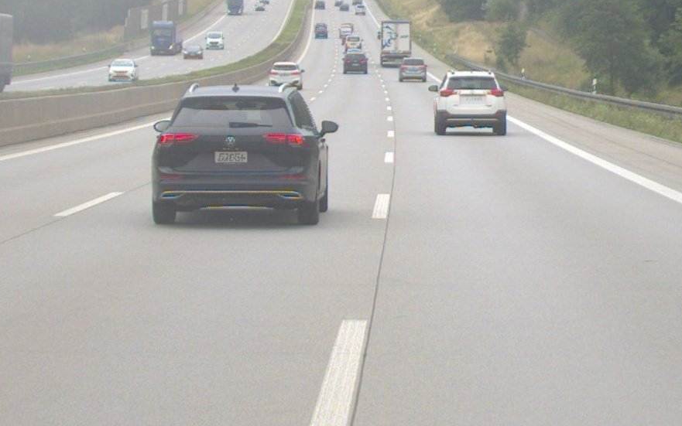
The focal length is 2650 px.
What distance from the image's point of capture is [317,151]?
24916mm

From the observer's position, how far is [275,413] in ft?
39.9

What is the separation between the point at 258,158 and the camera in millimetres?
24670

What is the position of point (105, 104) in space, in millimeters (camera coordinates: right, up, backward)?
(-6428, 2936, -72535)

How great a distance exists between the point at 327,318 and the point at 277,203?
26.6 feet

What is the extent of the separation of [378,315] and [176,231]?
8.97 meters

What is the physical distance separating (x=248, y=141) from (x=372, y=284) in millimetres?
5465

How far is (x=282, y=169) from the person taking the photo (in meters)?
24.8

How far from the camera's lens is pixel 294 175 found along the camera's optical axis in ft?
81.4

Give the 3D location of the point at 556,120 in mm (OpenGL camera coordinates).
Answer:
(6377, 2700, -78338)

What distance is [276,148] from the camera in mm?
24789

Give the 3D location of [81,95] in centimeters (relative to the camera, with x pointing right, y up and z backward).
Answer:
(-662, 300, -6791)

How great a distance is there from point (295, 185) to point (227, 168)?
2.25ft

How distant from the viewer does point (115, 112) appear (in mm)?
74292

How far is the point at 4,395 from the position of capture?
12.8 metres

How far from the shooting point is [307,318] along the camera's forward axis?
16.8 metres
